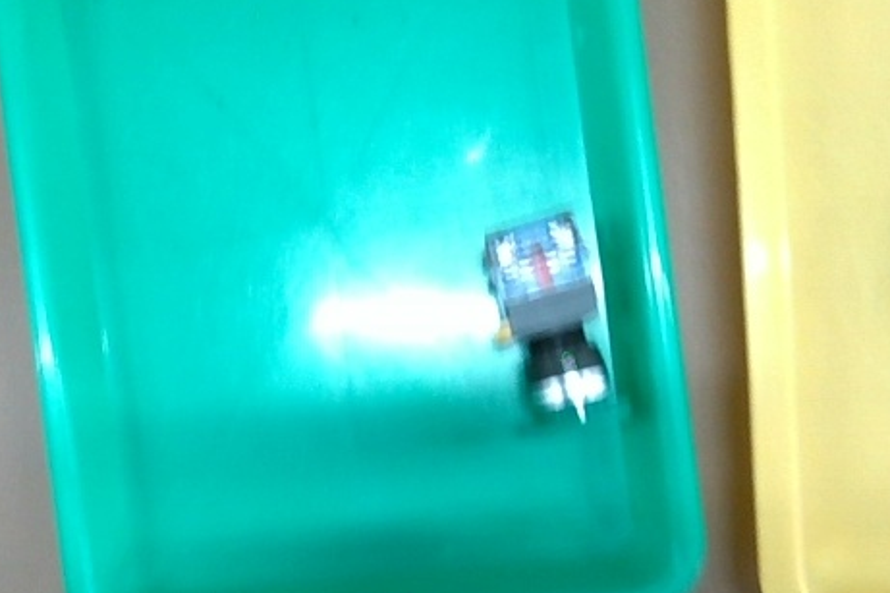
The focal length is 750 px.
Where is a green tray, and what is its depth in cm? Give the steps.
Position in the image: (277, 114)
Opposite edges: (29, 300), (663, 222)
Apparent span = √((663 - 29)² + (300 - 222)²) = 639 px
True span ≈ 24.6 cm
Depth = focal length × true span / apparent span = 750 × 24.6 / 639 = 28.9 cm
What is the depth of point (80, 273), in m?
0.318
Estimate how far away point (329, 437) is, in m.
0.312
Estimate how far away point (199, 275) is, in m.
0.319
